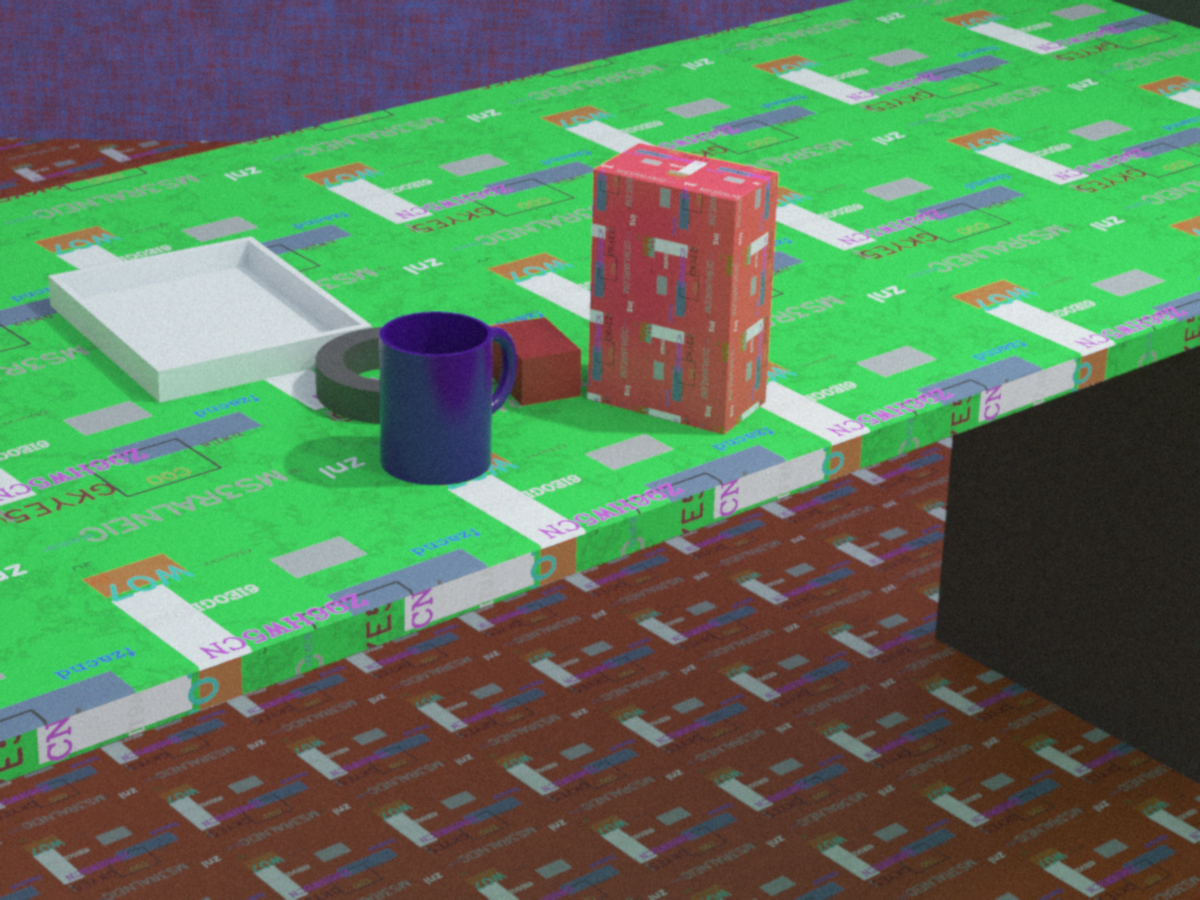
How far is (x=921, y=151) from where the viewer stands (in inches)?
96.64

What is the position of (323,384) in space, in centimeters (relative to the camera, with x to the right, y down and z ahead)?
(-18.8, -4.4, 195.5)

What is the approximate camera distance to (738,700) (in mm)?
3189

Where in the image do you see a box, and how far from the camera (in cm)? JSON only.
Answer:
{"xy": [681, 286], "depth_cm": 190.9}

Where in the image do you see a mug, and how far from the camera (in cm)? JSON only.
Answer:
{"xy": [440, 395], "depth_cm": 182.9}

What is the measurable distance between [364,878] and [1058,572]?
32.99 inches

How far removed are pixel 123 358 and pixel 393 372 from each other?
261mm

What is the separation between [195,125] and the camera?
15.648 ft

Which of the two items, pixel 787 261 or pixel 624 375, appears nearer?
pixel 624 375

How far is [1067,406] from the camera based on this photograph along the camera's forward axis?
3.063 metres

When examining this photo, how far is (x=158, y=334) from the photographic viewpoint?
2057 mm

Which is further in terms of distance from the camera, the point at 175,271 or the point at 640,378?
the point at 175,271

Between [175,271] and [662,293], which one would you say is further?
[175,271]

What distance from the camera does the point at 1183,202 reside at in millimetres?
2359

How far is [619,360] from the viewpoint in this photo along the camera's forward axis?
1.956 meters

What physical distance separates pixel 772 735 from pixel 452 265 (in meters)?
1.074

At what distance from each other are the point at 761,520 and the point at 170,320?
1600 mm

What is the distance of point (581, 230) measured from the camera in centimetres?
226.9

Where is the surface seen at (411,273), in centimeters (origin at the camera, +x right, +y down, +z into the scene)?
(-14.3, -13.4, 218.0)
